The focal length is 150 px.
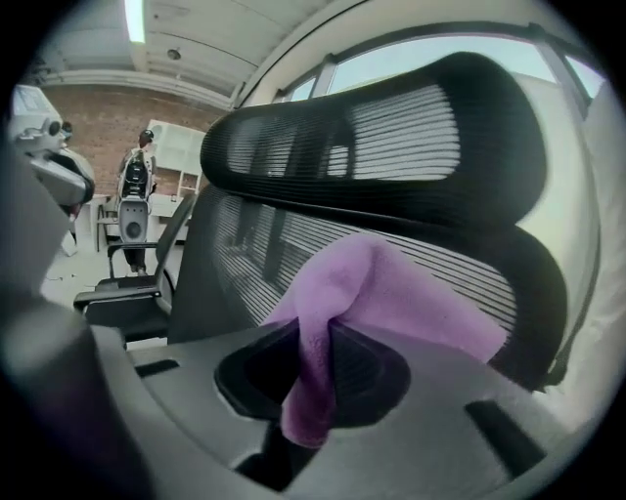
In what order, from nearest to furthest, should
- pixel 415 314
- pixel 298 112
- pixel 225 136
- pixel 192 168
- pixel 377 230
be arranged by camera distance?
pixel 415 314, pixel 377 230, pixel 298 112, pixel 225 136, pixel 192 168

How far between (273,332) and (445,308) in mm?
132

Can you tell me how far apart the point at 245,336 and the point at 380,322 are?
94mm

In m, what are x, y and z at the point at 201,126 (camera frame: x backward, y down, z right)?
(-1.721, -2.043, -1.962)

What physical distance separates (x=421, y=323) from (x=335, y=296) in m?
0.076

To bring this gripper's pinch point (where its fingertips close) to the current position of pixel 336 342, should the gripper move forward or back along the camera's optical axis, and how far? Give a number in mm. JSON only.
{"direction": "back", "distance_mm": 20}

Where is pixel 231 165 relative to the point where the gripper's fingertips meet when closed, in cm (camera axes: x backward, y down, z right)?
(-10.4, -18.8, -13.7)

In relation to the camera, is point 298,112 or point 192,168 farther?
point 192,168

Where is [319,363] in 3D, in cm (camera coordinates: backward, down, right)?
(-9.1, 8.7, 0.2)

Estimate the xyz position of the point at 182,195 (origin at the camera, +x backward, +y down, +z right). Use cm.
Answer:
(-183.2, -80.0, -217.0)

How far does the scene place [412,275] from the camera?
103mm

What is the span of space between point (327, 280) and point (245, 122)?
0.282 meters

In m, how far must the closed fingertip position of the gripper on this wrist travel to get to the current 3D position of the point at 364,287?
0.048

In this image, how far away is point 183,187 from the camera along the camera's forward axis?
1793 millimetres

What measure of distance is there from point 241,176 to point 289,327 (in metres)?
0.235

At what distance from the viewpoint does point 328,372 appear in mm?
90

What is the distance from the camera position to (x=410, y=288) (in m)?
0.101

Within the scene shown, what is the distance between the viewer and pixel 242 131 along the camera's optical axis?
19.7 centimetres

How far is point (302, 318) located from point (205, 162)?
291 mm

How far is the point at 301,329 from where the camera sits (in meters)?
0.094

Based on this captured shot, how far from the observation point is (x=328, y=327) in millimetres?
95

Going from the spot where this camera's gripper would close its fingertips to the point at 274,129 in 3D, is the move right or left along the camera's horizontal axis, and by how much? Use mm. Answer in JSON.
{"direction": "left", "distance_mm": 58}

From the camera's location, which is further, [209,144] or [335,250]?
[209,144]

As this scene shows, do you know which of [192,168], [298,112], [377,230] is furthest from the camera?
[192,168]

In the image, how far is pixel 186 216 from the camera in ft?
1.322

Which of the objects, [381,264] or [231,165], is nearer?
[381,264]

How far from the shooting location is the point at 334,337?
0.297 feet
